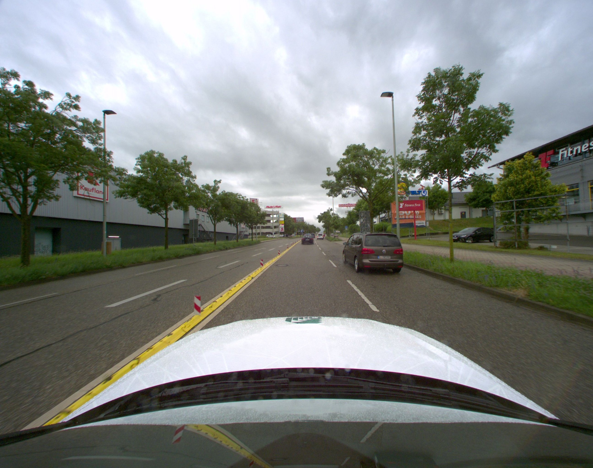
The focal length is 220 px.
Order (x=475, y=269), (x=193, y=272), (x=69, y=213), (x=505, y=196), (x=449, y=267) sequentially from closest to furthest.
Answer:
(x=475, y=269) → (x=449, y=267) → (x=193, y=272) → (x=505, y=196) → (x=69, y=213)

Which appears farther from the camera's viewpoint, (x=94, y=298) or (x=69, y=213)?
(x=69, y=213)

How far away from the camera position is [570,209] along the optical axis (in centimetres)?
2195

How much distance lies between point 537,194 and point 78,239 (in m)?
40.4

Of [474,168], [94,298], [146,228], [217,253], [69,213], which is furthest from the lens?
[146,228]

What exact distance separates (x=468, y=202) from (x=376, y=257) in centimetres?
5137

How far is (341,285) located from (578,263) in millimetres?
9294

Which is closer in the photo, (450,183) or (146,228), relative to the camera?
(450,183)

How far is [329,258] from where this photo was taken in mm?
13813

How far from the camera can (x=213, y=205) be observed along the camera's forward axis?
28043 mm

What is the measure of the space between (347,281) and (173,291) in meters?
5.14

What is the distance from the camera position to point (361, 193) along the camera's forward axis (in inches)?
726

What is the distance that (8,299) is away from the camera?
260 inches

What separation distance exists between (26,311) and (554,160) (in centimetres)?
4115

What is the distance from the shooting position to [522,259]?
9.65 meters

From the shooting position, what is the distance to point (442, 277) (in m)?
7.56

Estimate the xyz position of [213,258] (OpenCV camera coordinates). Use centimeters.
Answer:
(-664, 191, 1685)

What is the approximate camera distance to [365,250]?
7827 millimetres

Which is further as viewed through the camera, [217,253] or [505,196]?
[217,253]

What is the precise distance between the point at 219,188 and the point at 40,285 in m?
24.2

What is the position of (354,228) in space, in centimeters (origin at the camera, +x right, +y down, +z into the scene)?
(1776, -128, 7352)

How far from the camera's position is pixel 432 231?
39.9 meters

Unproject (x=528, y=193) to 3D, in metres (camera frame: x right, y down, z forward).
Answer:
(13.81, -2.35, 13.43)
